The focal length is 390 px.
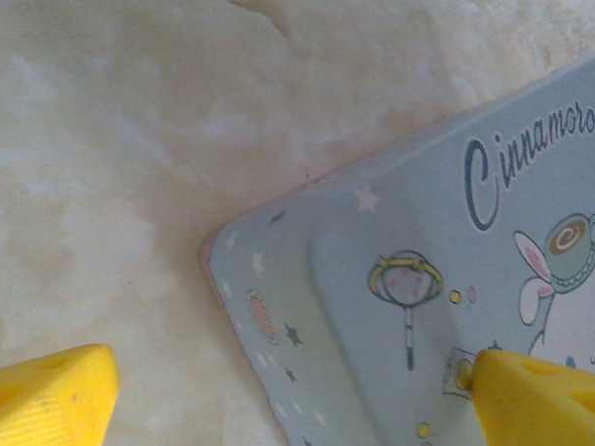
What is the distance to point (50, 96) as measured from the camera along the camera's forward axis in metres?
0.118

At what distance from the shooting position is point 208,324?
5.45 inches

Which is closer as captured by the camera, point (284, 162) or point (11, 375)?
point (11, 375)

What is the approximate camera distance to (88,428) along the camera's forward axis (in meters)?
0.082

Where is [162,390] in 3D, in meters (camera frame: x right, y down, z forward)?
(-0.045, 0.056, 0.129)

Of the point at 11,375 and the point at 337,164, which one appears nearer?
the point at 11,375

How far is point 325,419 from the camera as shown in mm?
104

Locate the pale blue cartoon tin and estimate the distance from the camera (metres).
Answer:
[426, 281], 0.100 metres

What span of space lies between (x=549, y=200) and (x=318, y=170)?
0.085 meters

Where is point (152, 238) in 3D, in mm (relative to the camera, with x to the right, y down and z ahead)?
(-49, 5, 131)

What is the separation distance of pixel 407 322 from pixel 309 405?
0.038 meters

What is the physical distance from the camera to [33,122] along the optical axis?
116 mm

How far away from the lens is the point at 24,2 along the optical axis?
0.384 ft

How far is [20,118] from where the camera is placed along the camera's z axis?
11.4 cm

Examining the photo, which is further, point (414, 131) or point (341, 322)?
point (414, 131)

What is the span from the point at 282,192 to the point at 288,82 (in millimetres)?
47

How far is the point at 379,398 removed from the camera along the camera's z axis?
0.088m

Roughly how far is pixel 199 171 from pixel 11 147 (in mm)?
57
